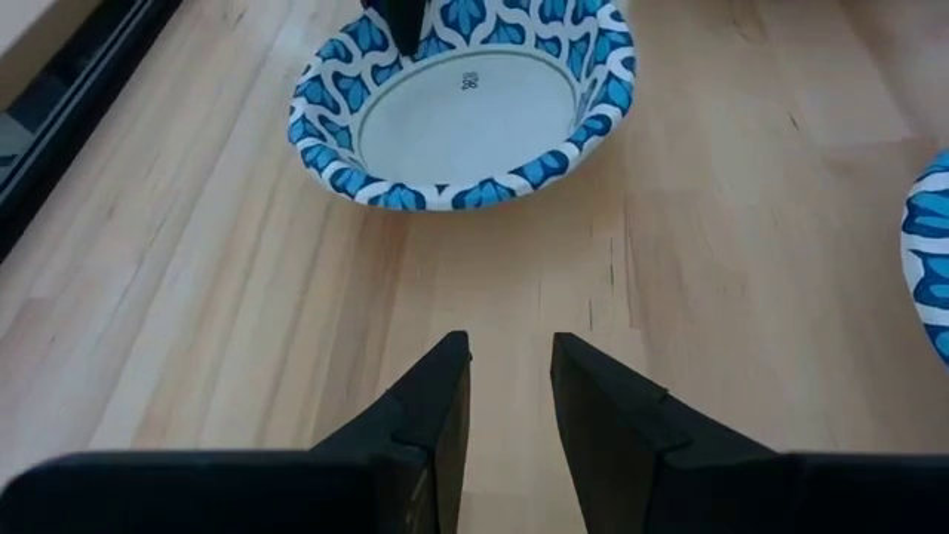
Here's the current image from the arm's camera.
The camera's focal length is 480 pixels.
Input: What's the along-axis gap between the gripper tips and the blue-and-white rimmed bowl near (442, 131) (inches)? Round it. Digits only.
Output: 8
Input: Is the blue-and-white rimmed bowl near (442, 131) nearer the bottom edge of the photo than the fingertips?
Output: no
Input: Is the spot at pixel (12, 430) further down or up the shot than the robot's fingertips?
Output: down
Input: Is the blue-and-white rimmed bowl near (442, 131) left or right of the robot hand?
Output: left
